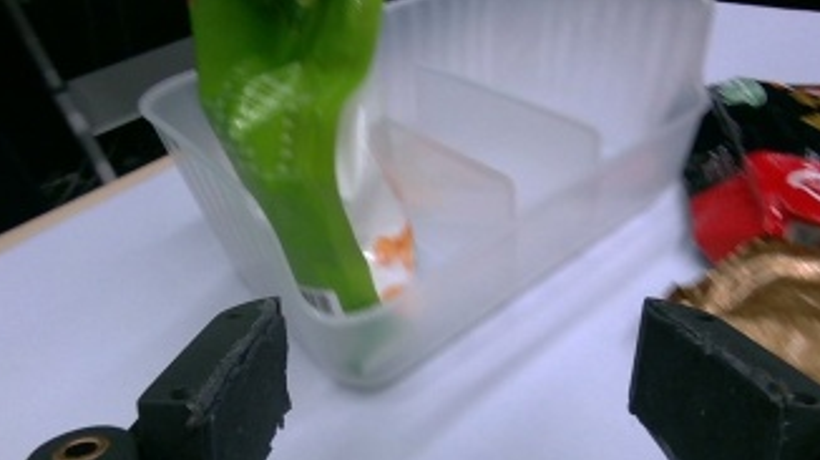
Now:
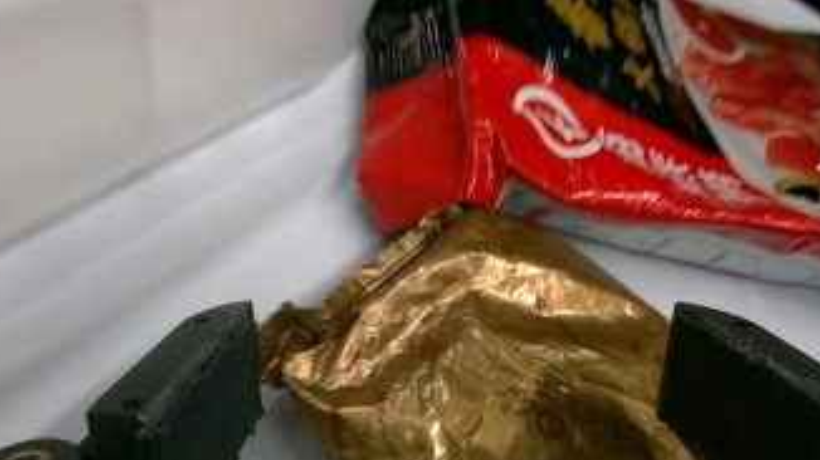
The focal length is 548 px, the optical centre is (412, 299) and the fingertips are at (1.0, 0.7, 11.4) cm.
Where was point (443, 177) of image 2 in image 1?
[748, 228]
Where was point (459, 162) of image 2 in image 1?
[757, 218]
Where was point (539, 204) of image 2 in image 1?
out of view
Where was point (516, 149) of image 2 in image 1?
[796, 205]
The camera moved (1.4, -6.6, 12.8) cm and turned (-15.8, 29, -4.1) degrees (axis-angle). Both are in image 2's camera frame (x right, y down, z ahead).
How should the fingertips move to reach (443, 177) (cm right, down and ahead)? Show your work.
In image 1: (748, 228)
Lens distortion: small
Without the rotation = (748, 228) rotated by (15.8, -29, 4.1) degrees = (454, 99)
Disparity in y = 99 - 177 = -78 px
Pixels from centre = 99 - 299 = -200 px
Depth = (focal length * move down - pixels from centre * move ahead) / disparity = (548 * (-6.6) - (-200) * 12.8) / (-78) = (-3616.8 - (-2560)) / (-78) = -1056.8 / (-78) = 13.5 cm
Right of the camera = (x - centre x) * depth / focal length = (443 - 412) * 13.5 / 548 = 0.8 cm
Down from the camera = (y - centre y) * depth / focal length = (177 - 299) * 13.5 / 548 = -3.0 cm
Offset = (right, down, depth) - fingertips = (0.8, -3.0, 13.5) - (1.0, 0.7, 11.4) = (-0.2, -3.7, 2.1) cm
Between the fingers? no
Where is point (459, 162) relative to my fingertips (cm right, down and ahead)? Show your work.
In image 1: (757, 218)
Lens distortion: small
Without the rotation = (757, 218) rotated by (15.8, -29, 4.1) degrees = (462, 91)
Disparity in y = 91 - 162 = -71 px
Pixels from centre = 91 - 299 = -208 px
Depth = (focal length * move down - pixels from centre * move ahead) / disparity = (548 * (-6.6) - (-208) * 12.8) / (-71) = (-3616.8 - (-2662.4)) / (-71) = -954.4 / (-71) = 13.4 cm
Right of the camera = (x - centre x) * depth / focal length = (459 - 412) * 13.4 / 548 = 1.1 cm
Down from the camera = (y - centre y) * depth / focal length = (162 - 299) * 13.4 / 548 = -3.4 cm
Offset = (right, down, depth) - fingertips = (1.1, -3.4, 13.4) - (1.0, 0.7, 11.4) = (0.1, -4.1, 2.0) cm
Between the fingers? no
